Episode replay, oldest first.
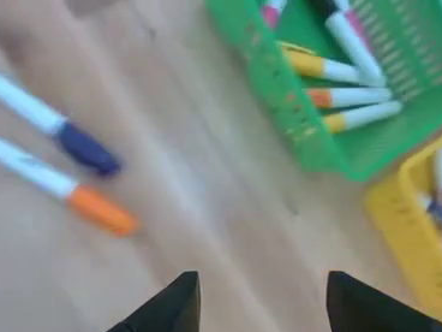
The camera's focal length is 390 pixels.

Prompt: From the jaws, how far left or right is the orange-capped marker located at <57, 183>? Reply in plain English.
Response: About 9.7 centimetres to the left.

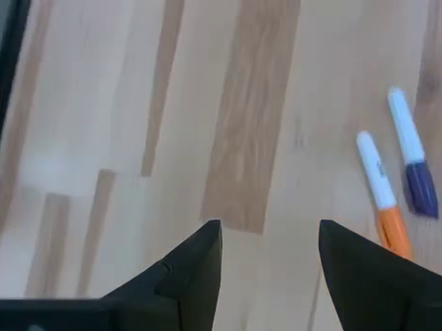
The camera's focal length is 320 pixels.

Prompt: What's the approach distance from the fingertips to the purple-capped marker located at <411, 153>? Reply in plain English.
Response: Looks like 9.6 centimetres.

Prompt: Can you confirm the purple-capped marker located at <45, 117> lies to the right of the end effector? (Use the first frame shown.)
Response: no

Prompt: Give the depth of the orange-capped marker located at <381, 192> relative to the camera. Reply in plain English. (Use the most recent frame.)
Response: That's 19.9 centimetres.

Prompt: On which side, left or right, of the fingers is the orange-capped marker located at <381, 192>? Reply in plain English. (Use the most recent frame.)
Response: Right, no doubt.

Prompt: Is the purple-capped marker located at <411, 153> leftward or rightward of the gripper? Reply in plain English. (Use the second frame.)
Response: Right for the purple-capped marker located at <411, 153>.

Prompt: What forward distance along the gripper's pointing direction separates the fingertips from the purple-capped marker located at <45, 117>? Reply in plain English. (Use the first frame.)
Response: The purple-capped marker located at <45, 117>: 10.9 centimetres.

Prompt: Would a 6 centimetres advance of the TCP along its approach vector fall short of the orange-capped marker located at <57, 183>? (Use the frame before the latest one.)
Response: yes

